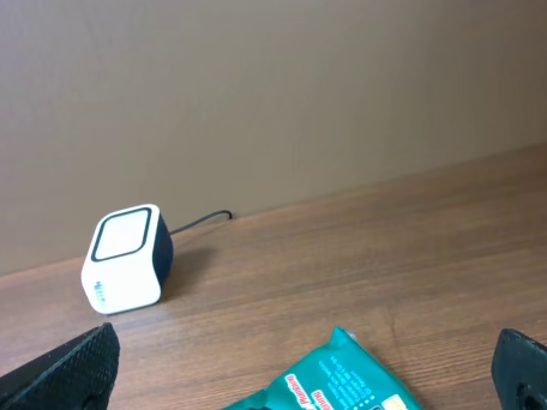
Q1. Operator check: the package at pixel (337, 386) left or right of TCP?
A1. right

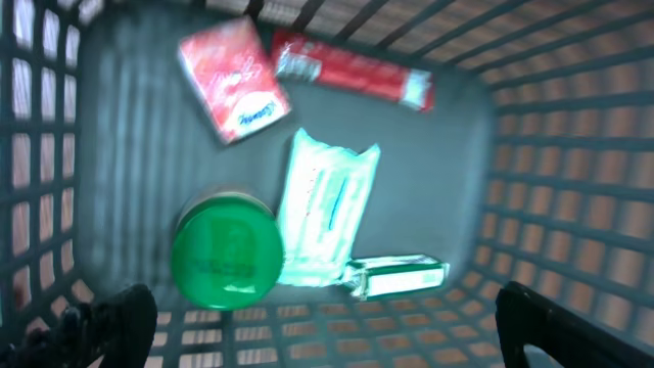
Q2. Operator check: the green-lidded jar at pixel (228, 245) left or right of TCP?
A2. left

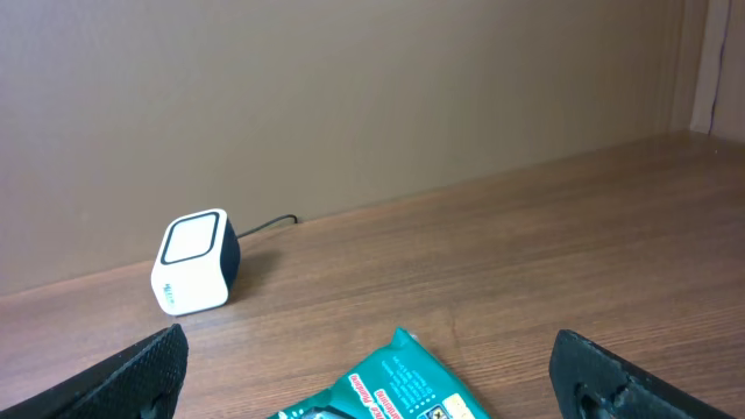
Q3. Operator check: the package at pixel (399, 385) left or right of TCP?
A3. right

